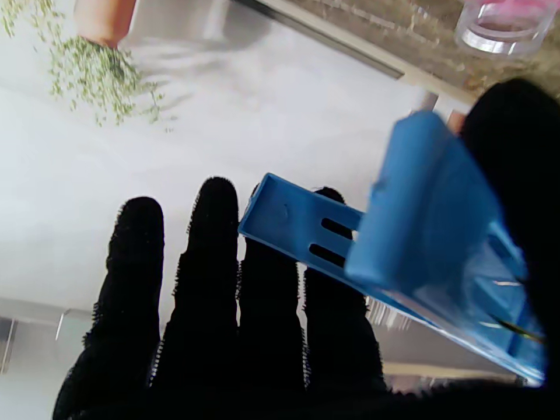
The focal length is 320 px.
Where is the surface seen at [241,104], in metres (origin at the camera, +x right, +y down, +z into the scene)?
(-0.075, -0.202, 0.606)

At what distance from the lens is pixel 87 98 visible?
1.728ft

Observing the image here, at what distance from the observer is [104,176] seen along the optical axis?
0.565 meters

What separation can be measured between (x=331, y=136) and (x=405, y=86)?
19.8 cm

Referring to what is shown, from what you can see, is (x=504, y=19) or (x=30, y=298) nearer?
(x=504, y=19)

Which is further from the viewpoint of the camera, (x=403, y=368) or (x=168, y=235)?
(x=403, y=368)

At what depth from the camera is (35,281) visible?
1.849 feet

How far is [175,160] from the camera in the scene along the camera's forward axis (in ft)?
1.953

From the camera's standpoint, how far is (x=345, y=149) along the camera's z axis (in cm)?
68.6

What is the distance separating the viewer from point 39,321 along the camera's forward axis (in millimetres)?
578

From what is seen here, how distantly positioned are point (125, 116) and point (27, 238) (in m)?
0.280

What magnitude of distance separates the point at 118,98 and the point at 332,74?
0.407 metres

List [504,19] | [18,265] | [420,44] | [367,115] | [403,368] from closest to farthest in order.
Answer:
[504,19] → [420,44] → [18,265] → [367,115] → [403,368]

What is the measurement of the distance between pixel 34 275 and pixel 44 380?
216 millimetres

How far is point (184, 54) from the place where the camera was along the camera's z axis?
21.81 inches

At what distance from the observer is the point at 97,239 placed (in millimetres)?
582

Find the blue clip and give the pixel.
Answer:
(417, 233)

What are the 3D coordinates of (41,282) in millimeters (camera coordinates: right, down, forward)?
(-439, 133, 567)
